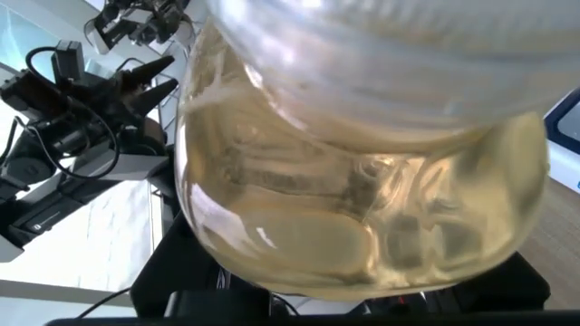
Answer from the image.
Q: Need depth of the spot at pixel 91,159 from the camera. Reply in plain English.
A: It's 51.2 centimeters away.
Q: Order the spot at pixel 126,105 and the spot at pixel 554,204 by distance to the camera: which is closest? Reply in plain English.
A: The spot at pixel 554,204.
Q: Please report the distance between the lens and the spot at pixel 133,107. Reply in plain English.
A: It's about 53.7 centimeters away.
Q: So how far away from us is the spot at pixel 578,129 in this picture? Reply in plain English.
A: I'd estimate 29.1 centimeters.
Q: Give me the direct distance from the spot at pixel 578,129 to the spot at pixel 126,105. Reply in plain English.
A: approx 62.0 centimeters
